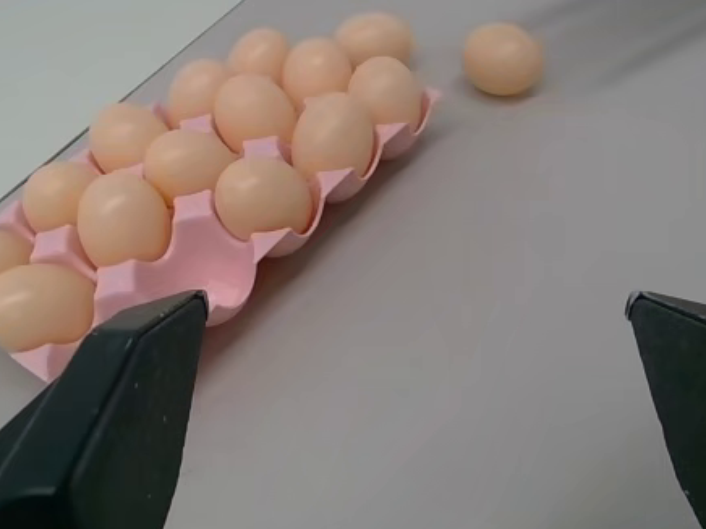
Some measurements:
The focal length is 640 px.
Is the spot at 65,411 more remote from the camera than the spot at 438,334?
no
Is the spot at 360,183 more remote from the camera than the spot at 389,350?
yes
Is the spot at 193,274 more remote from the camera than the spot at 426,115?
no
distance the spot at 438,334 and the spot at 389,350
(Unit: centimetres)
about 2.0 cm
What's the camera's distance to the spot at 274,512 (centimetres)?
about 20.9 cm
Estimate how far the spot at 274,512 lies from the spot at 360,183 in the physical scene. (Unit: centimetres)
about 16.2 cm
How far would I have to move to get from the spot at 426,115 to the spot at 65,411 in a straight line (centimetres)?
about 28.2 cm
